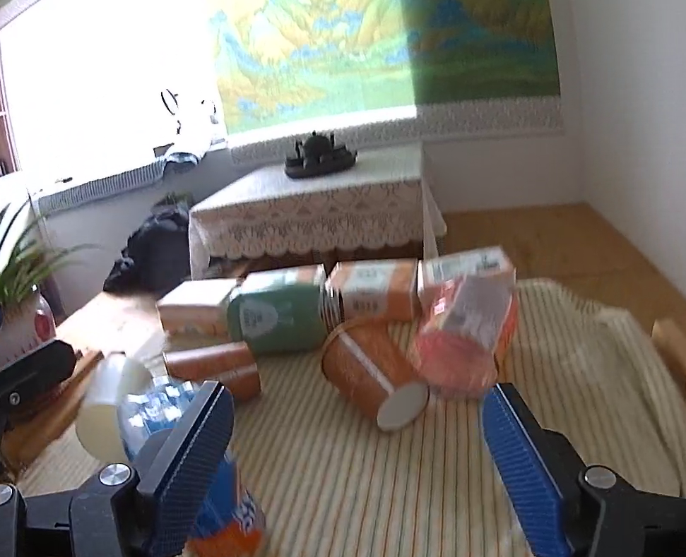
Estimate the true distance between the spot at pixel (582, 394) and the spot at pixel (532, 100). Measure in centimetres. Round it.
156 centimetres

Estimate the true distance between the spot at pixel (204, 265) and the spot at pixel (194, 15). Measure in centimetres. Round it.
182 centimetres

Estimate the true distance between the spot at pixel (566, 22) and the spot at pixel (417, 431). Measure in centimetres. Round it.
173 centimetres

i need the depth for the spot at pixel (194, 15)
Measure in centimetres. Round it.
217 centimetres

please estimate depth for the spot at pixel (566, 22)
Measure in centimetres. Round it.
135 centimetres

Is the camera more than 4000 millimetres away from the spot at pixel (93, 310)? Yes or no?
no

